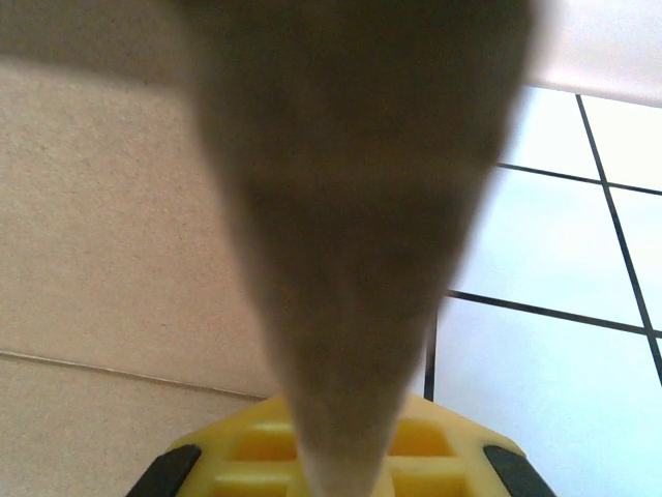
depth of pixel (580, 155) 26 cm or so.
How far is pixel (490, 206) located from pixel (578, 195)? approx 6 cm
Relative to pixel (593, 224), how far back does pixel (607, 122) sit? The gap is 6 cm.
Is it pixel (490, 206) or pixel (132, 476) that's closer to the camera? pixel (132, 476)
